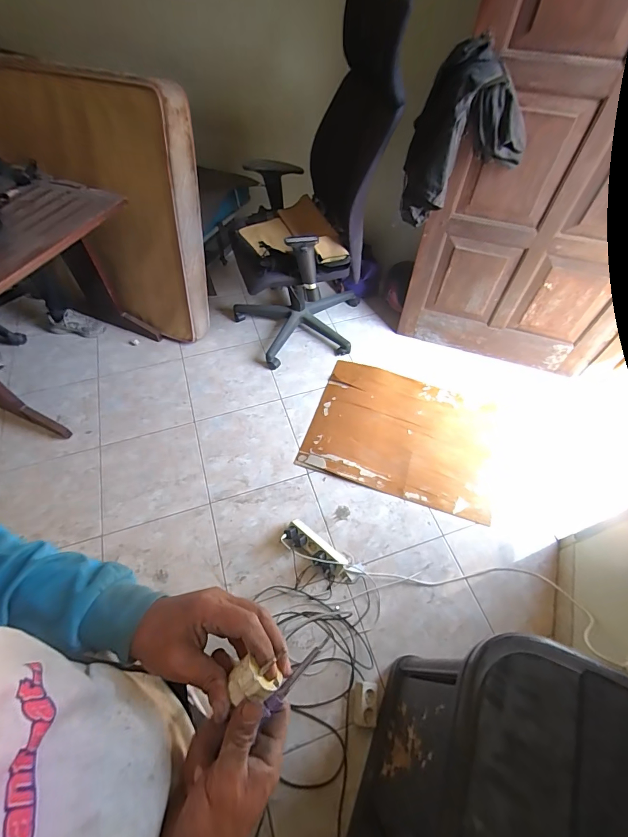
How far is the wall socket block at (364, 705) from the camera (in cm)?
110.6
